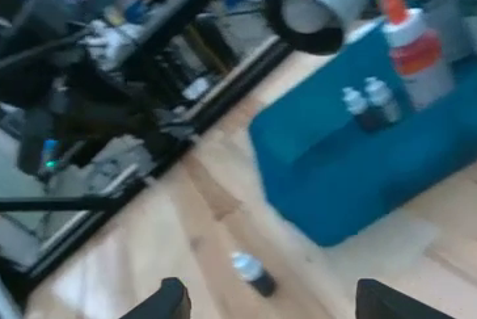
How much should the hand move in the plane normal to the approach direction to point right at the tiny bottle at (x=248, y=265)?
right 2 mm, down 102 mm
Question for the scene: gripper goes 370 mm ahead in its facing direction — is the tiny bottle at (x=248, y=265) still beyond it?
no
